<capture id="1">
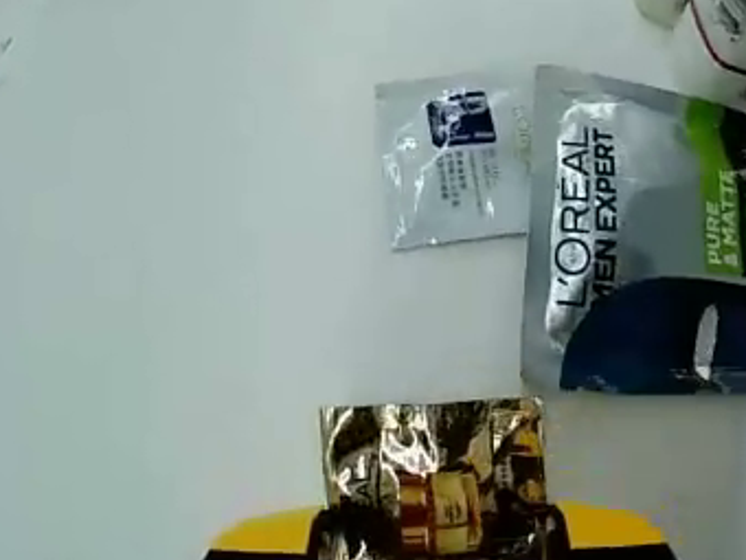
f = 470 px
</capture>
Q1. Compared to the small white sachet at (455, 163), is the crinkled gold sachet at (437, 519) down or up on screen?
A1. down

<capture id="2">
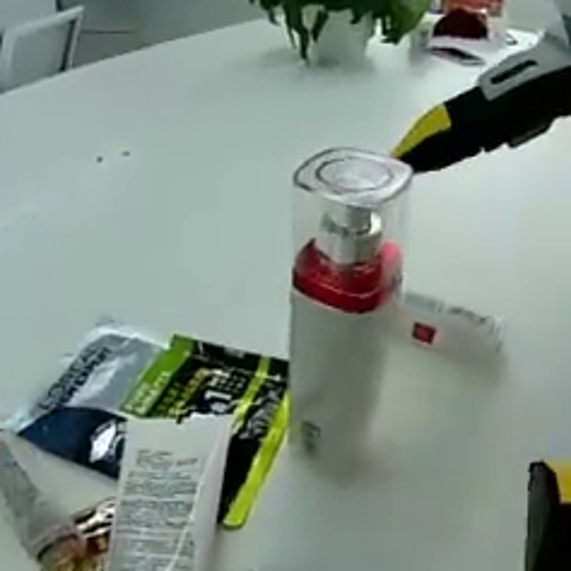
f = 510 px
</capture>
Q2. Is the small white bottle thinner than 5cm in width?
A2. yes

